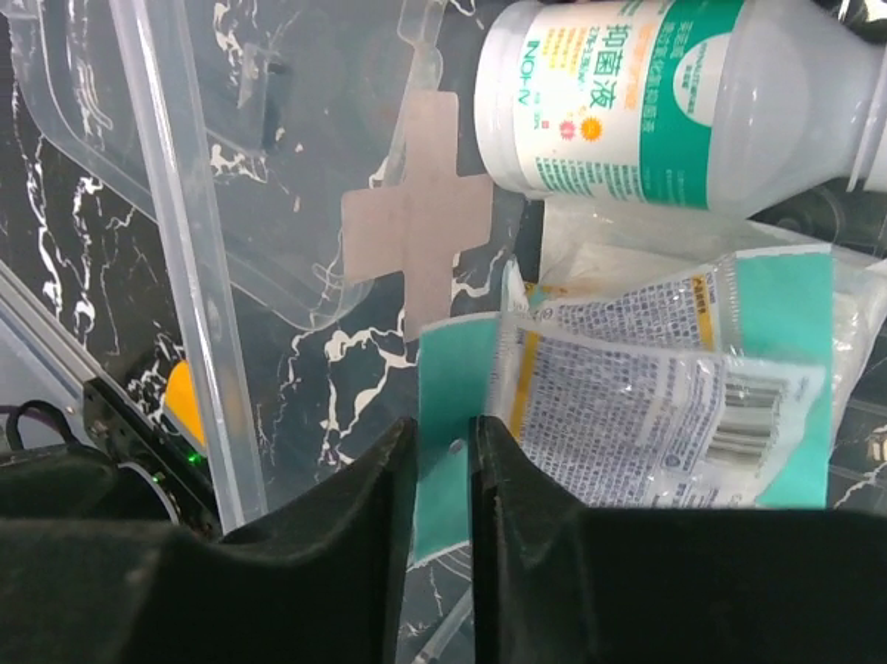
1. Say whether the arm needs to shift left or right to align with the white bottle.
Right.
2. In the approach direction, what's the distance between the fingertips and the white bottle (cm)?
2.5 cm.
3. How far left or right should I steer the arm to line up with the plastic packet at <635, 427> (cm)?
Right: 4.9 cm.
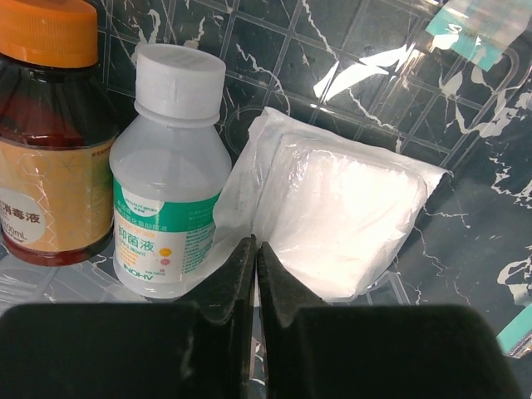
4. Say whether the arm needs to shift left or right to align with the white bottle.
Left.
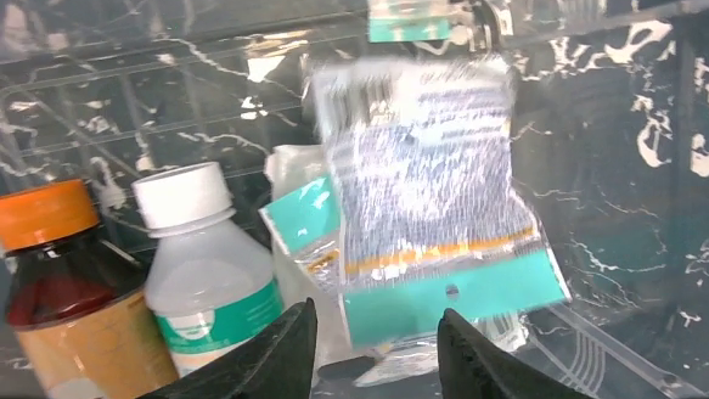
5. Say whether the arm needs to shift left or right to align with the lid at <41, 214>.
Left.
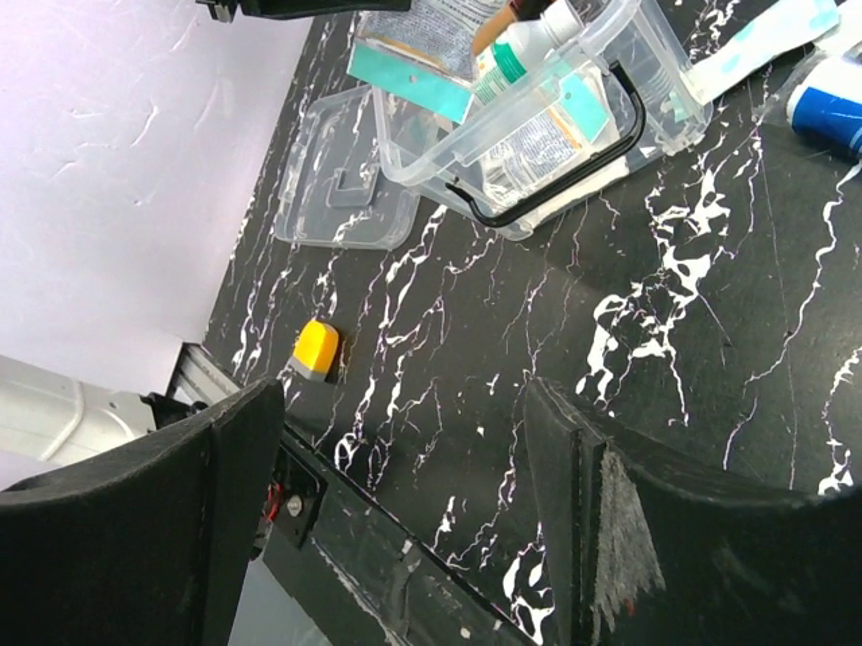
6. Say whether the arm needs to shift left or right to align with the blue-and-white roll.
Right.
